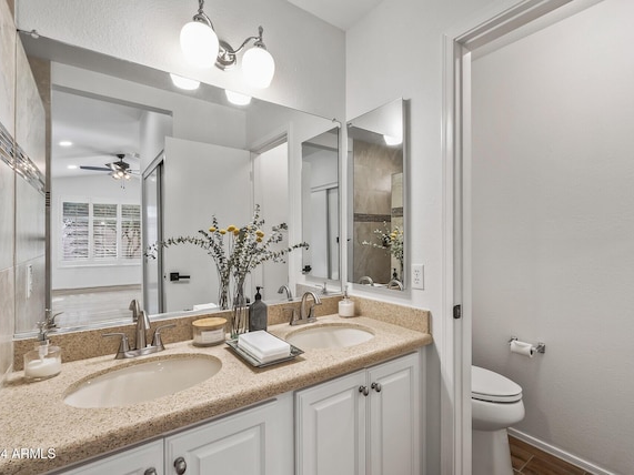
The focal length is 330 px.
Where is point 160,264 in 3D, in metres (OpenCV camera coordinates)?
(-0.64, 0.11, 1.38)

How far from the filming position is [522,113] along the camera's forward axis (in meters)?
2.04

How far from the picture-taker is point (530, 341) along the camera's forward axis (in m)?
1.98

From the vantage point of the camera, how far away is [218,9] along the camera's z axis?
148cm

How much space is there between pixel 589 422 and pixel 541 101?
6.13 feet

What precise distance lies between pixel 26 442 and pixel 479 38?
1870 millimetres

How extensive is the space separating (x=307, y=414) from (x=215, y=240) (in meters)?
0.82

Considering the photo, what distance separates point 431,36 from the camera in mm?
1434

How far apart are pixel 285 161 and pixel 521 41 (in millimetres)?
1723

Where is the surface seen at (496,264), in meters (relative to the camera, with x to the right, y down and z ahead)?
(1.22, 0.18, 2.16)

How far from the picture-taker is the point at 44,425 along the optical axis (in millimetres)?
768

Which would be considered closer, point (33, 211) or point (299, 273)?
point (33, 211)

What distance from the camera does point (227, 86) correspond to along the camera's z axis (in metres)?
1.52

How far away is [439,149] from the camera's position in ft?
4.59

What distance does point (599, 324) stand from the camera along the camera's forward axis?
169 centimetres

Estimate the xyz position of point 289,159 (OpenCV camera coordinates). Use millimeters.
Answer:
(-149, -430, 1802)

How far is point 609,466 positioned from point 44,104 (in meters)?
3.03

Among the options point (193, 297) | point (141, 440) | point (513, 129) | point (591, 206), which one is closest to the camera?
point (141, 440)

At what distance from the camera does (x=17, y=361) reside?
3.50 ft

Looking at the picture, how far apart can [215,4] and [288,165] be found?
2.54 feet

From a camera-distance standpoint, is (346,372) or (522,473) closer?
(346,372)

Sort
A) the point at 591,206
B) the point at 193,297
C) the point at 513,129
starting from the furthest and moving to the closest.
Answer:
the point at 513,129 → the point at 591,206 → the point at 193,297

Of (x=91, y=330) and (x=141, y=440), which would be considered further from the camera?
(x=91, y=330)
